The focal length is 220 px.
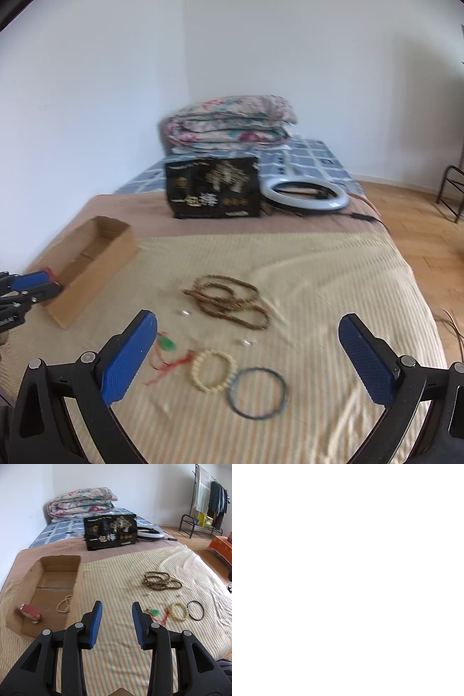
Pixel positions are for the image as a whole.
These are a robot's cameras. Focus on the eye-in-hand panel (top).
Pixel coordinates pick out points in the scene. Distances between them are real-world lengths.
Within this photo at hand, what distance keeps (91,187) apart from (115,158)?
0.648 ft

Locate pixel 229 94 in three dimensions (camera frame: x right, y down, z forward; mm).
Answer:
(-32, -1029, 1421)

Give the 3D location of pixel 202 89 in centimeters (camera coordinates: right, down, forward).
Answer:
(-24.0, -110.2, 141.9)

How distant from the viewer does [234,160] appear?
47.5 centimetres

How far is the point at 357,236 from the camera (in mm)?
423

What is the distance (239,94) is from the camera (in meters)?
1.41

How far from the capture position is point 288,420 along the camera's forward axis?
0.17 meters

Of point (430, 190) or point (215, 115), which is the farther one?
point (430, 190)

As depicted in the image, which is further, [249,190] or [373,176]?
[373,176]

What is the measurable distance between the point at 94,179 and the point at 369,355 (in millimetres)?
955

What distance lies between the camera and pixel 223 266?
0.39 m

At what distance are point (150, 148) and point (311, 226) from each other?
1019mm

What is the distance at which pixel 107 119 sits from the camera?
753mm

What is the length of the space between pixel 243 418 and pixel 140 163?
1.16 m

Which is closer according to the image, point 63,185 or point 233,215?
point 233,215

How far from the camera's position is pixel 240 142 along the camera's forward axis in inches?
46.00

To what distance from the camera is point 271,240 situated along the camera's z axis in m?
0.44

